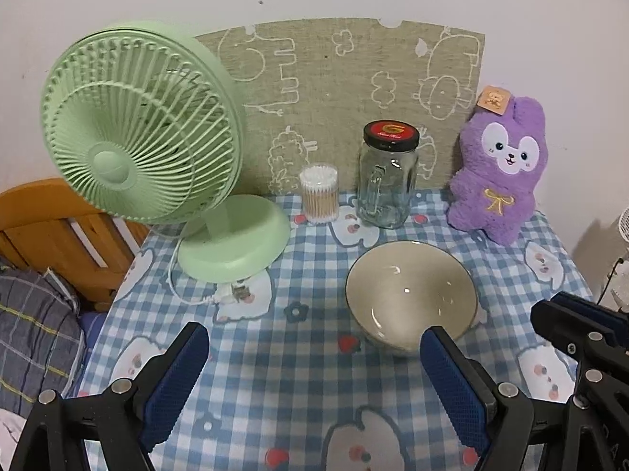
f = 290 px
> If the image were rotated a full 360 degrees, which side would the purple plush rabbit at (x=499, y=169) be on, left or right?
Right.
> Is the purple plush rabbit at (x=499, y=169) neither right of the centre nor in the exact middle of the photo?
No.
